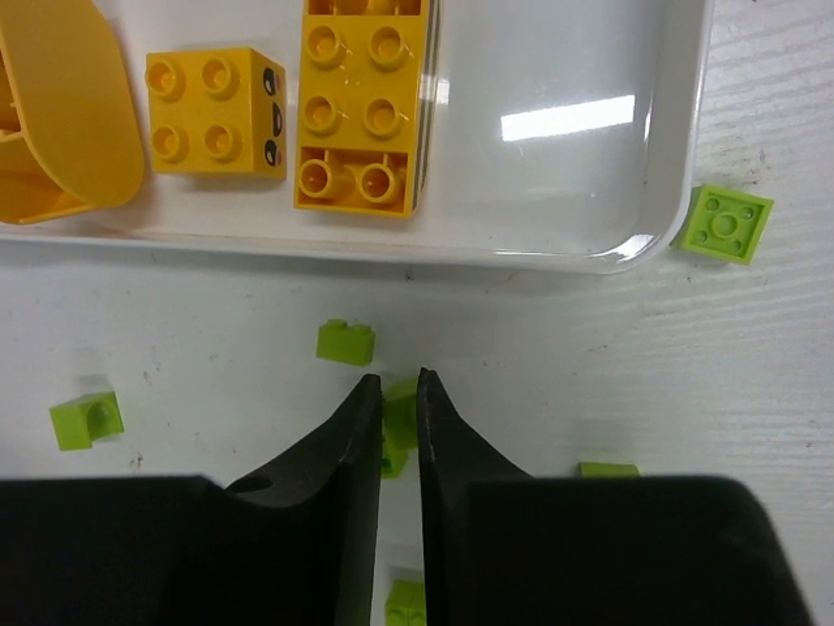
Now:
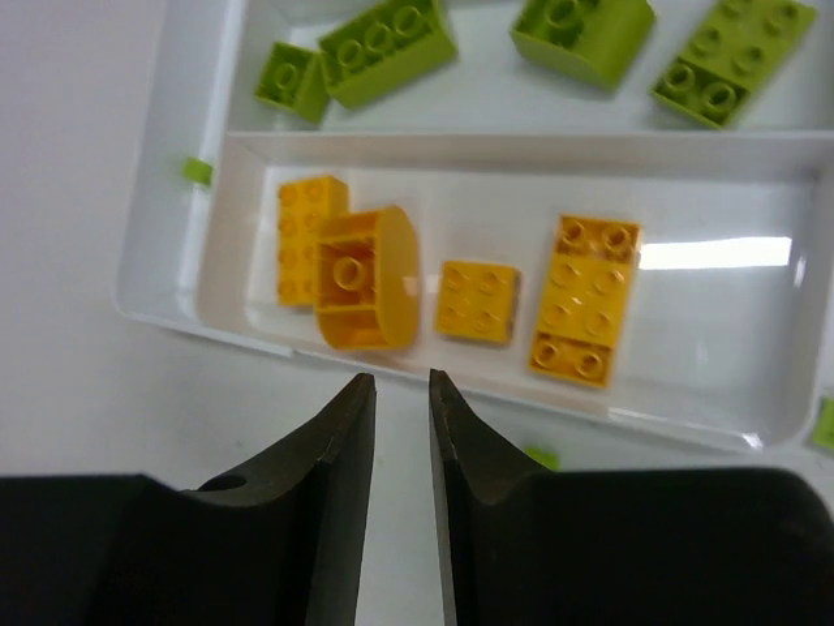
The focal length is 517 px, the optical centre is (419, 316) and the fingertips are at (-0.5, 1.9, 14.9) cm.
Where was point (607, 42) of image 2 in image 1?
out of view
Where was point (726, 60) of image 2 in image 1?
out of view
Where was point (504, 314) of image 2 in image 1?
[251, 128]
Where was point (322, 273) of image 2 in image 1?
out of view
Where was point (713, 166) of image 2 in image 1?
out of view
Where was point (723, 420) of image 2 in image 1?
[574, 238]
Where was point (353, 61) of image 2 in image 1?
out of view
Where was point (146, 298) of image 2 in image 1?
out of view
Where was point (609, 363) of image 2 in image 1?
[407, 177]
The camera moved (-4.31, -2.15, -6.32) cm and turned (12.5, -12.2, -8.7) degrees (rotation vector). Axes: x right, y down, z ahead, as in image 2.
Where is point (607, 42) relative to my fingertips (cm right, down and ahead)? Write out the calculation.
Same point in image 1: out of view, so can't triangulate
Depth by eye ~ 19.9 cm
Right of the camera ~ 7.4 cm
Down from the camera ~ -10.7 cm
From the fingertips = (right, down, depth) - fingertips = (7.4, -10.7, 19.9) - (-0.5, 1.9, 14.9) = (7.9, -12.6, 5.0) cm
Between the fingers? no
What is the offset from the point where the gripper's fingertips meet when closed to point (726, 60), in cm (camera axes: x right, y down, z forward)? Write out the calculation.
Same point in image 1: out of view, so can't triangulate
Depth by eye ~ 18.1 cm
Right of the camera ~ 10.9 cm
Down from the camera ~ -9.1 cm
From the fingertips = (right, down, depth) - fingertips = (10.9, -9.1, 18.1) - (-0.5, 1.9, 14.9) = (11.4, -11.0, 3.2) cm
Between the fingers? no
